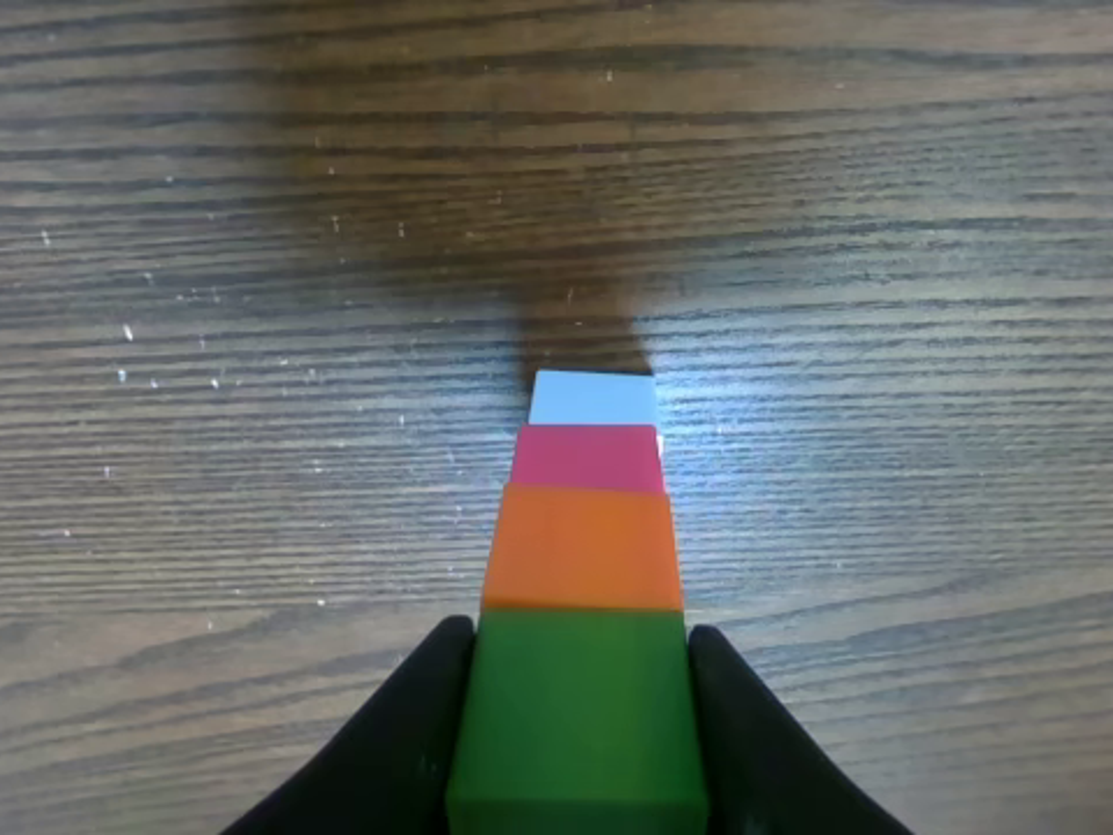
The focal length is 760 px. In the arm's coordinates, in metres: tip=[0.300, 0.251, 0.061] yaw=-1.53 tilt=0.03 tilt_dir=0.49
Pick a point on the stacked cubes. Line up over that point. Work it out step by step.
Stacked cubes: at (578, 557)
Spot straight below the gripper: (587, 407)
Offset right in the image ≈ -0.001 m
Offset up in the image ≈ 0.011 m, ignoring height (the point only appears below the landing spot because of the viewpoint)
Image right, in the arm's axes = (cos(yaw), sin(yaw)) = (cos(-1.53), sin(-1.53)) = (0.041, -0.999)
Image up, in the arm's axes = (-sin(yaw), cos(yaw)) = (0.999, 0.041)
Move = offset right * image right + offset up * image up = -0.001 * (0.041, -0.999) + 0.011 * (0.999, 0.041) = (0.011, 0.001) m
Target = tip + move = (0.300, 0.251) + (0.011, 0.001) = (0.311, 0.252) m
Length of the move = sqrt(0.011^2 + 0.001^2) = 0.011 m
Lined up before the move (within 0.02 m)? 0.011 < 0.02, so yes
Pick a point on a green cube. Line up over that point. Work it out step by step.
Green cube: at (578, 743)
Spot straight below the gripper: (587, 407)
Offset right in the image ≈ 0.000 m
Offset up in the image ≈ 0.010 m, ignoring height (the point only appears below the landing spot because of the viewpoint)
Image right, in the arm's axes = (cos(yaw), sin(yaw)) = (cos(-1.53), sin(-1.53)) = (0.041, -0.999)
Image up, in the arm's axes = (-sin(yaw), cos(yaw)) = (0.999, 0.041)
Move = offset right * image right + offset up * image up = 0.000 * (0.041, -0.999) + 0.010 * (0.999, 0.041) = (0.010, 0.000) m
Target = tip + move = (0.300, 0.251) + (0.010, 0.000) = (0.310, 0.251) m
Length of the move = sqrt(0.010^2 + 0.000^2) = 0.010 m
Lined up before the move (within 0.02 m)? 0.010 < 0.02, so yes
